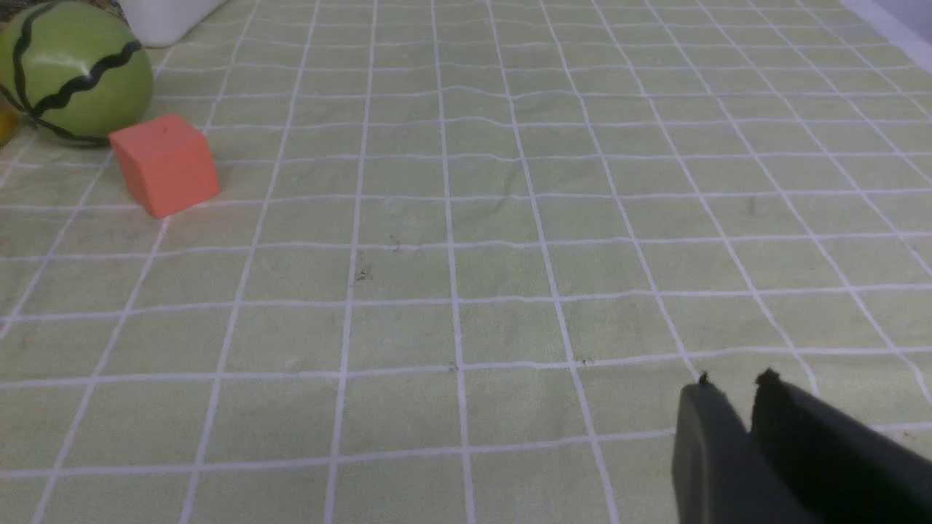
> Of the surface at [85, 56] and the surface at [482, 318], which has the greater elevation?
The surface at [85, 56].
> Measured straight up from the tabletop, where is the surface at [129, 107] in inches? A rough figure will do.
1 inch.
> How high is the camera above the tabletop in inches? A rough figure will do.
9 inches.
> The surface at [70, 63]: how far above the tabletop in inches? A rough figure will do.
2 inches.
